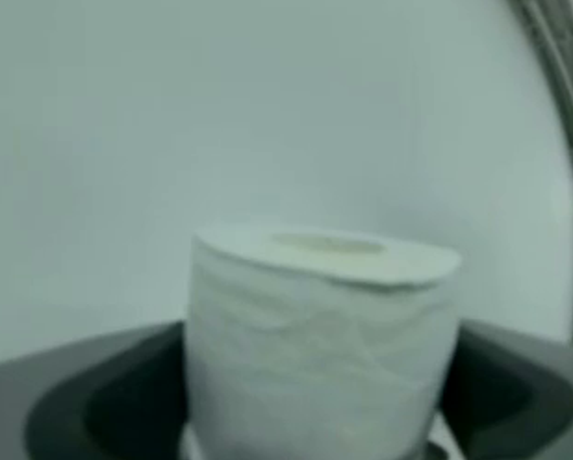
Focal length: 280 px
**Question:** How much extra distance from the camera does point 458,4 have compared with point 440,41? In m, please. A rough figure will do.
**Answer:** 0.07 m

**Question:** What distance is point 397,154 from the camera at? In m, please. A rough figure will do.
**Answer:** 0.25 m

**Question:** Distance of point 492,180 from the lens? In m, please. A rough figure will do.
**Answer:** 0.42 m

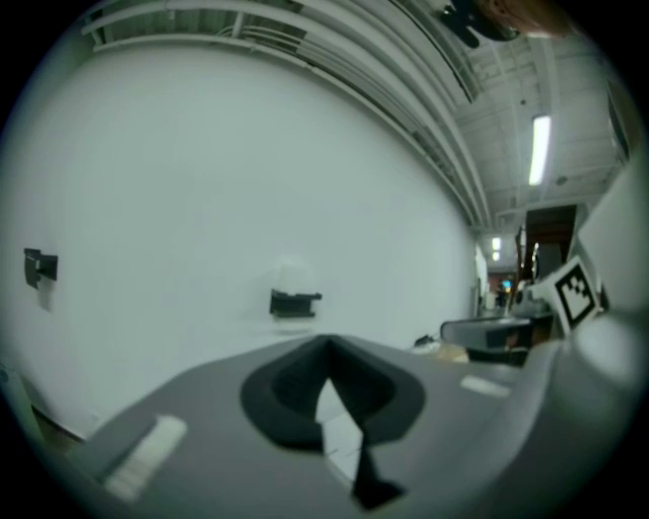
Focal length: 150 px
**Question:** What distance is point 453,335 from the camera at? In m, please. A rough figure will do.
**Answer:** 0.14 m

**Question:** Distance of the roll at 293,277 from the lens? In m, please. A rough figure will do.
**Answer:** 0.50 m

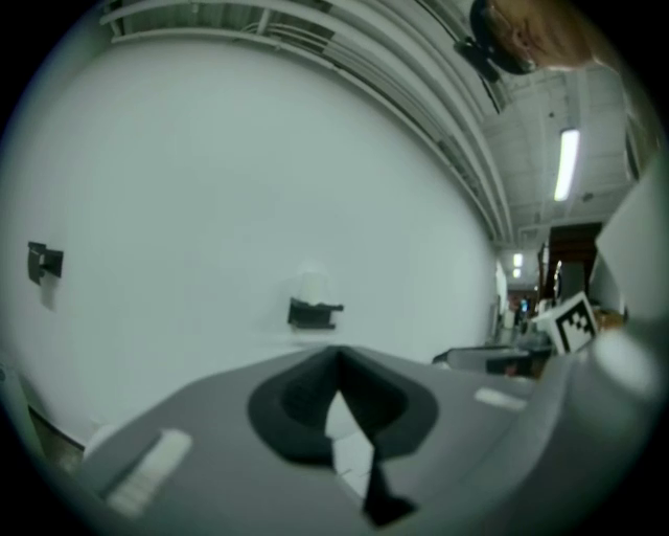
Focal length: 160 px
**Question:** What distance is the pale toilet paper roll at 310,285 from the camera at? In m, please. A rough figure will do.
**Answer:** 0.48 m

**Question:** Distance of point 361,135 from the lens? In m, please. A rough figure will do.
**Answer:** 0.74 m

